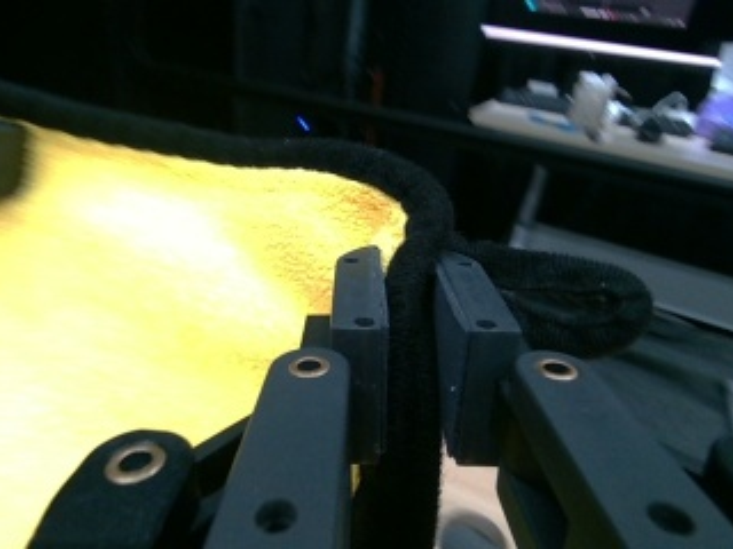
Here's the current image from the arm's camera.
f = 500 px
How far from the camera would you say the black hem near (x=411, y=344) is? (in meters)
0.09

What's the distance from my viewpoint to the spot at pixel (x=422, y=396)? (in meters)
0.09

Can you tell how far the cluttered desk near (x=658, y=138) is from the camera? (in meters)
0.99

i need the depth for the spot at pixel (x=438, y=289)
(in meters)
0.09

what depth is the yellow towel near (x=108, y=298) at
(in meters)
0.14

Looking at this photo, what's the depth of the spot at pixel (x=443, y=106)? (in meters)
1.39

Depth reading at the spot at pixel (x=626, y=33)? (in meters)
1.23

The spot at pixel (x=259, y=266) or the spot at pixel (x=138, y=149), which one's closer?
spot at pixel (x=259, y=266)

